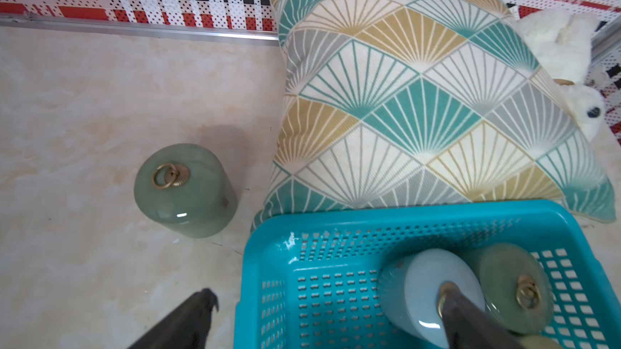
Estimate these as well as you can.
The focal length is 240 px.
To approach the green canister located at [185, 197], should a gripper at the image's centre head left or right in the picture?
Answer:
left
Without any mirroring error, which side of the gripper does the green canister show up on in the camera image, left or right?
Answer:
left
